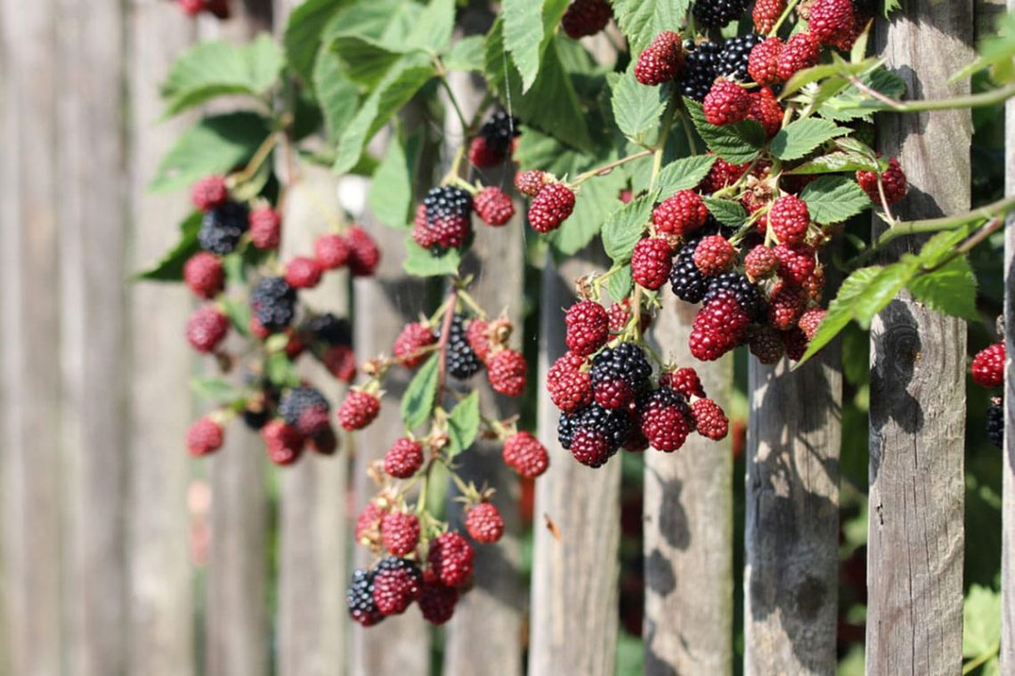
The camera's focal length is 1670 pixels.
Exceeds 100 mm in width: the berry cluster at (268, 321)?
Nope
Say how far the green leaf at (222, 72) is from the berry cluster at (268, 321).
~115 mm
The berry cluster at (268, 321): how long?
~110 mm
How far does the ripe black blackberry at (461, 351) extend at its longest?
~21 mm
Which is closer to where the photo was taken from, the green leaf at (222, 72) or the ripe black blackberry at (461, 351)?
The ripe black blackberry
